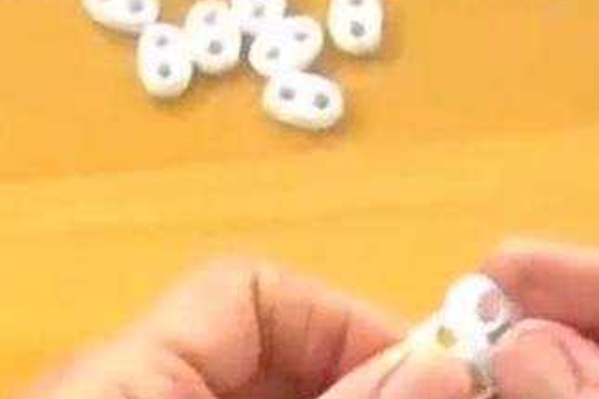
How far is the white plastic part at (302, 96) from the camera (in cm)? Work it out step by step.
Opposite edges: (261, 101), (344, 101)
Real span ≈ 2.4 cm
Span in the image = 344 - 261 = 83 px
Focal length ≈ 1350 px
Depth = focal length * real span / span in the image = 1350 * 2.4 / 83 = 39.0 cm
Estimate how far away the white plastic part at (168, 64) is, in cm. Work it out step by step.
Opposite edges: (165, 22), (165, 98)
Real span ≈ 2.2 cm
Span in the image = 98 - 22 = 76 px
Depth = focal length * real span / span in the image = 1350 * 2.2 / 76 = 39.1 cm
